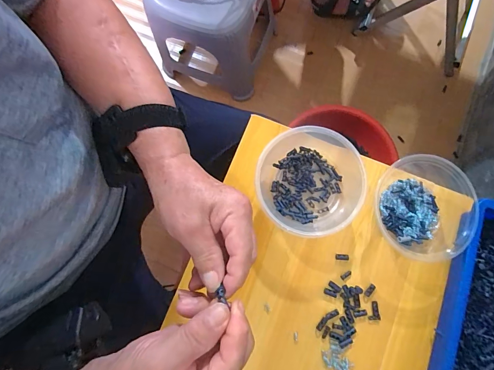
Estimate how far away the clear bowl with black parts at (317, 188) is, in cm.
43.3
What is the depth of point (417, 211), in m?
0.399
